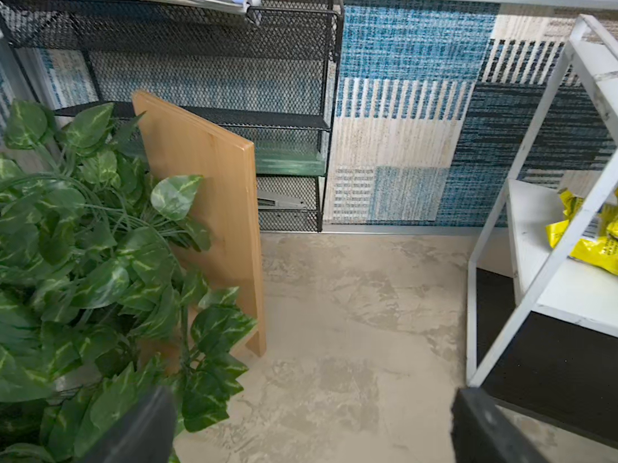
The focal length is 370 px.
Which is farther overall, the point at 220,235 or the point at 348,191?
the point at 348,191

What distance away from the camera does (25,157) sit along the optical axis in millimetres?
313

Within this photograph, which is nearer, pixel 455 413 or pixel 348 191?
pixel 455 413

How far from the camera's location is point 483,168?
0.645m

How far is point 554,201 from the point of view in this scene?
0.469m

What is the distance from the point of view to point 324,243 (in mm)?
658

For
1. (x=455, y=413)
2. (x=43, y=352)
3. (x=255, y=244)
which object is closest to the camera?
(x=455, y=413)

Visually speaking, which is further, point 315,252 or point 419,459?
point 315,252

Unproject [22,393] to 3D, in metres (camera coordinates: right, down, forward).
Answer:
(-0.160, 0.083, 0.221)

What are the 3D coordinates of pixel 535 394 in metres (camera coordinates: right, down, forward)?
(0.279, 0.185, 0.475)

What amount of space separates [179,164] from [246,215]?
0.304 feet

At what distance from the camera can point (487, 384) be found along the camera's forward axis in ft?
1.571

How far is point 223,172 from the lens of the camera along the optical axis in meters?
0.333

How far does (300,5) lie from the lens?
43.5cm

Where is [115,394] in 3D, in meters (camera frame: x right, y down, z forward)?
(-0.141, 0.110, 0.289)

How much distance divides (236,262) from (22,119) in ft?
0.719

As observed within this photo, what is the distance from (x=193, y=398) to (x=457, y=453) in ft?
0.880

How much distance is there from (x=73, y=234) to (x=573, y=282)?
1.451 ft

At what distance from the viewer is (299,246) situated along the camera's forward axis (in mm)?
650

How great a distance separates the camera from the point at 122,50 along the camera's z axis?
1.550 feet

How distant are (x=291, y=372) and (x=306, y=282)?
5.46 inches

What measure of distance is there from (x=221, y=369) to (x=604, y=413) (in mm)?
458

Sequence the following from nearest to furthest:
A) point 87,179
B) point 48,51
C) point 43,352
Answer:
point 43,352 < point 87,179 < point 48,51
